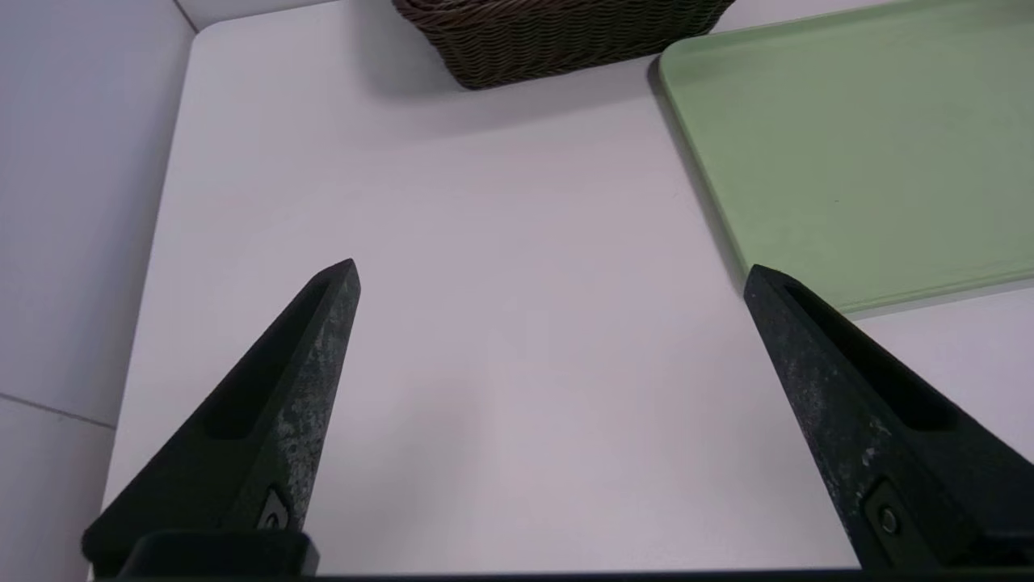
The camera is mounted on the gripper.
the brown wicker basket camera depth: 39 cm
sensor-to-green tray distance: 38 cm
